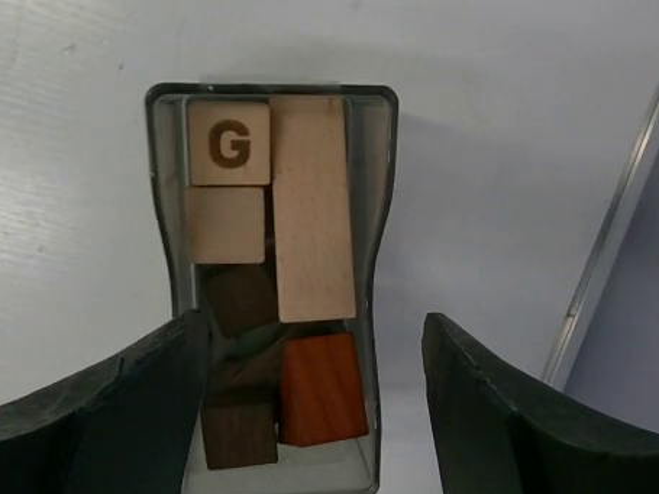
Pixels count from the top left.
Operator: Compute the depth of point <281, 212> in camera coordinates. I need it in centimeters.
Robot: 22.0 centimetres
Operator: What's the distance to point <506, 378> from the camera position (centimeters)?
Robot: 9.6 centimetres
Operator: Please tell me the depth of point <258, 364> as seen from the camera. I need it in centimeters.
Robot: 23.4 centimetres
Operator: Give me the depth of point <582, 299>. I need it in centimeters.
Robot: 28.9 centimetres
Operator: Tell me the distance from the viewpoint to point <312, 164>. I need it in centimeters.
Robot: 22.0 centimetres
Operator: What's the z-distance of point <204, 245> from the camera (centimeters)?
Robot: 22.0 centimetres
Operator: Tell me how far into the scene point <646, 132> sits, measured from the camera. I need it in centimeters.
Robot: 26.7 centimetres
